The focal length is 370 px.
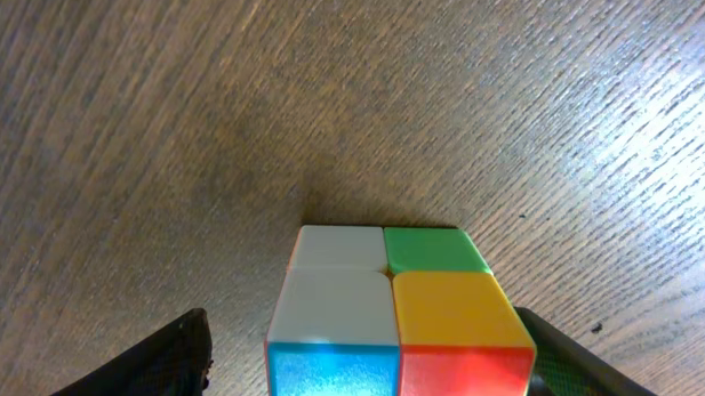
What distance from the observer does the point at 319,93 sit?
0.099 m

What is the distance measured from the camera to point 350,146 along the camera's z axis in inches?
4.09

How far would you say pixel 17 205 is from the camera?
0.366 ft

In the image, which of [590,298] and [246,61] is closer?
[246,61]

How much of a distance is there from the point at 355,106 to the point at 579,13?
0.197 feet

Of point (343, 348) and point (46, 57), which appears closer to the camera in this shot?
point (343, 348)

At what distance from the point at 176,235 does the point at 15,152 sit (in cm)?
5.1

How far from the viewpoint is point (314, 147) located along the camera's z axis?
0.341 feet

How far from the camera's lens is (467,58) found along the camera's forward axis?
0.095 meters

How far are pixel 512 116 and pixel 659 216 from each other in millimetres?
57

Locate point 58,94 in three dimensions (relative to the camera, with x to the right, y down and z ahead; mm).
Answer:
(-80, -29, 100)

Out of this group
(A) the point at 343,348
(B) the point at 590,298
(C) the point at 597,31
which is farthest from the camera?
(B) the point at 590,298

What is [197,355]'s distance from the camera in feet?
0.291

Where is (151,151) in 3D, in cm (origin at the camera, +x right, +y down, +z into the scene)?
(-5.8, -1.3, 10.5)

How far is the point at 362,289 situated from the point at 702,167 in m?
0.104

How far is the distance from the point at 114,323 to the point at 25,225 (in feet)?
0.139

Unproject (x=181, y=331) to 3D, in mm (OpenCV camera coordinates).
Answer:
(-38, 30, 82)

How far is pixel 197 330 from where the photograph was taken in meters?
0.090

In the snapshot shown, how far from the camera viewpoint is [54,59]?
9.6cm

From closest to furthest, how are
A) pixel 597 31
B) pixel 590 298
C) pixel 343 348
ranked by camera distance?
pixel 343 348 → pixel 597 31 → pixel 590 298

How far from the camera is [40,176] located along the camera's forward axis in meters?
0.108

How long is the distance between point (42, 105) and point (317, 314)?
0.097 meters
